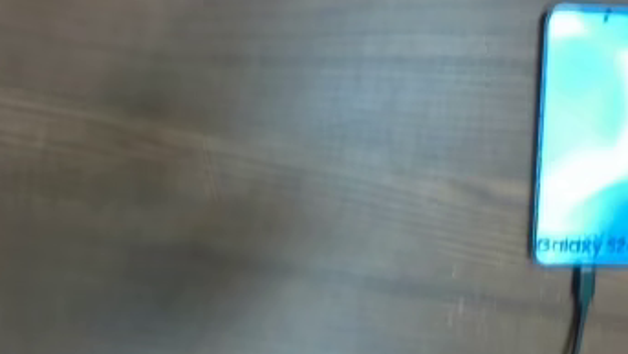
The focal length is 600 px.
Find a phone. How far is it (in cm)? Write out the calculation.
Position in the image: (603, 39)
Opposite edges: (590, 265), (604, 5)
Apparent size = sqrt((604 - 590)^2 + (265 - 5)^2) = 260 px
True size ≈ 15.9 cm
Depth = focal length * true size / apparent size = 600 * 15.9 / 260 = 36.7 cm
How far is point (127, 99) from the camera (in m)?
0.344
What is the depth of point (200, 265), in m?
0.359
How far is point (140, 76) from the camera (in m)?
0.343
